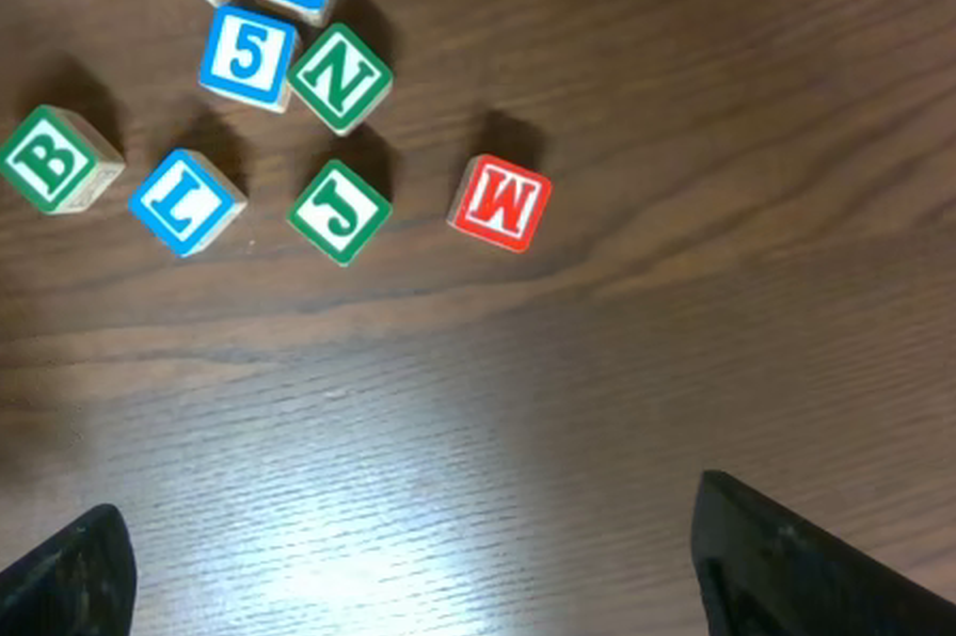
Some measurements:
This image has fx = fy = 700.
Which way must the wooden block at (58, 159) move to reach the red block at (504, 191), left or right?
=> right
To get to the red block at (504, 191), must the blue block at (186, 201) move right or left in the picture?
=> right
